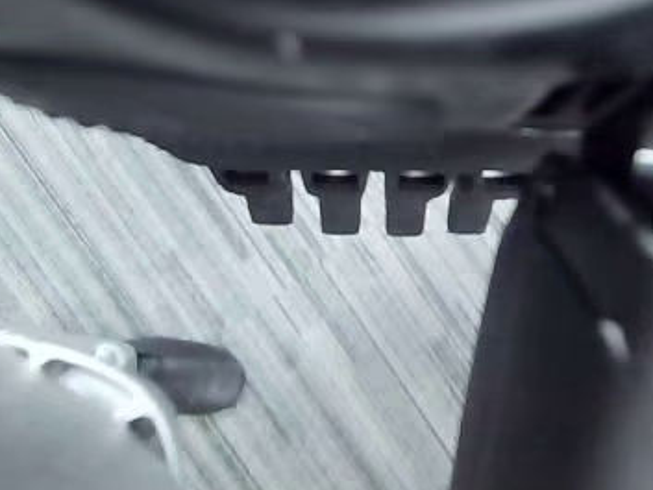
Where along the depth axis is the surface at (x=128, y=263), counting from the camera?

Around 0.599 m.

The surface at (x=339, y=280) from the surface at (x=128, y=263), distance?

Looks like 0.229 m.

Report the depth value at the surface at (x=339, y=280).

It's 0.653 m away.

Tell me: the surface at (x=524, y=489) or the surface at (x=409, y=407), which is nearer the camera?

The surface at (x=524, y=489), it seems.

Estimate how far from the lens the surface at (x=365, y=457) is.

About 0.640 m.

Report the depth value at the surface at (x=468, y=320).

Somewhere near 0.691 m.

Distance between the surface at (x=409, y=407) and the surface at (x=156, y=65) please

Close to 0.652 m.

